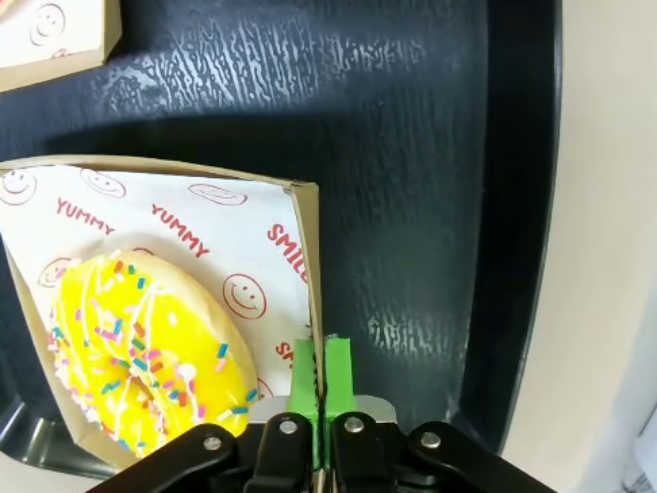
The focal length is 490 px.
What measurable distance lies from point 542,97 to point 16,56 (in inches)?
7.81

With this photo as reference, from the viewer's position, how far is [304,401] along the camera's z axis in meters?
0.12

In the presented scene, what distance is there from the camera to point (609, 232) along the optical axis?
8.01 inches

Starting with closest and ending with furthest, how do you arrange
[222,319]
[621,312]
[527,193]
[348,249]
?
[222,319]
[527,193]
[348,249]
[621,312]

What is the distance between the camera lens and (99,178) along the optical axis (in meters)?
0.14

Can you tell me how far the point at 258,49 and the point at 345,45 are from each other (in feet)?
0.10

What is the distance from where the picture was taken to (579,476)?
0.28m

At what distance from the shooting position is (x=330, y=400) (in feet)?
0.37

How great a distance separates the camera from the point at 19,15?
0.15 meters

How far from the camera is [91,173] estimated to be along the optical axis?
145 mm

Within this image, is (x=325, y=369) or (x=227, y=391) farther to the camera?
(x=227, y=391)

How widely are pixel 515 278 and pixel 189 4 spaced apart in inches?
6.45

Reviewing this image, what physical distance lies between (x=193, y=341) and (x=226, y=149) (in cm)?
7.6

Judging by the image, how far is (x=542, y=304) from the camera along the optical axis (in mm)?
218

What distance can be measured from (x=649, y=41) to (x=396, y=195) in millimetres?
134

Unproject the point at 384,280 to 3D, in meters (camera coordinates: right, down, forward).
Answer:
(0.024, 0.014, 0.206)

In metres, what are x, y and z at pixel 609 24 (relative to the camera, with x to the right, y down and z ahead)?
(0.117, -0.091, 0.166)

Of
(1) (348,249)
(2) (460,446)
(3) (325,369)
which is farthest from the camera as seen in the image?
(1) (348,249)

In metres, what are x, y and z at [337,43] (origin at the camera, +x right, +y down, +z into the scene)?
(0.004, -0.073, 0.167)

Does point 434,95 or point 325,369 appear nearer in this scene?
point 325,369

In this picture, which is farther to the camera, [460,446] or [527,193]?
[527,193]

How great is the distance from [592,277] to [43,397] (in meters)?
0.30

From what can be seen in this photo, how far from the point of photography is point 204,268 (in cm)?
15.0
